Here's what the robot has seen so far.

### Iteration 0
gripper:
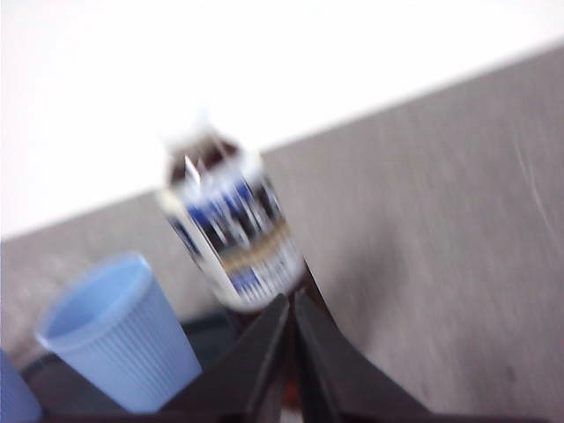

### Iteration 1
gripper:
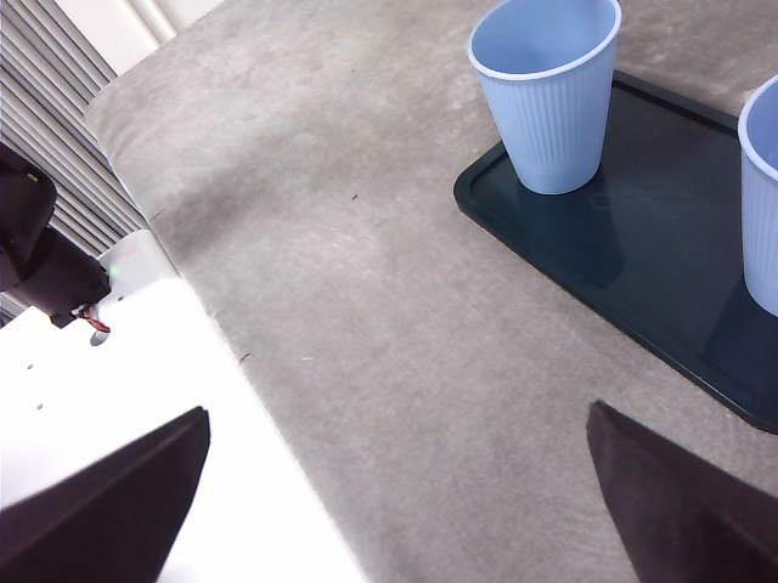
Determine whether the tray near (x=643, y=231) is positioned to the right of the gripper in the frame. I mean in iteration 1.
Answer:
Yes.
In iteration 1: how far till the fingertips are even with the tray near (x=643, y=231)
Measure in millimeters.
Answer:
Around 225 mm forward.
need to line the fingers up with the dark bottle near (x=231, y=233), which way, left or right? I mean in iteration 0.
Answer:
Going by the photo, left.
